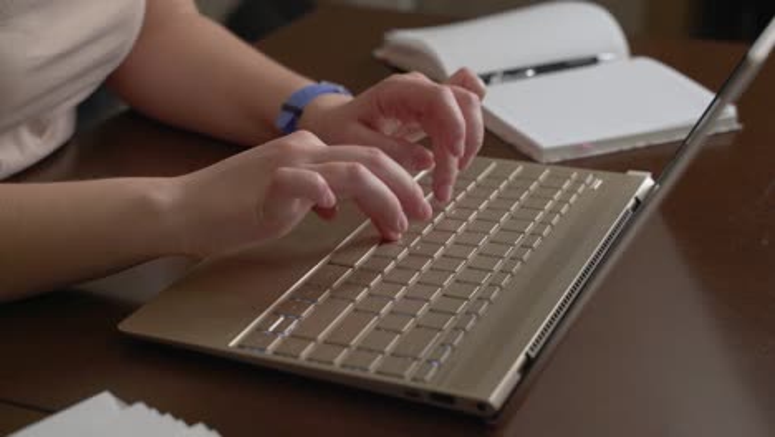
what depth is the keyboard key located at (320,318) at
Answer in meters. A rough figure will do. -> 0.85m
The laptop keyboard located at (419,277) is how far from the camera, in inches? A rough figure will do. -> 35in
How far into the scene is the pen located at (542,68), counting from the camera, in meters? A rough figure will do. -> 1.28m
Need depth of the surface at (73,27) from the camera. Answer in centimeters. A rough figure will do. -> 111cm
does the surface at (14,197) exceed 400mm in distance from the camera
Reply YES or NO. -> YES
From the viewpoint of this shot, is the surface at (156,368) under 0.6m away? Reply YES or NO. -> NO
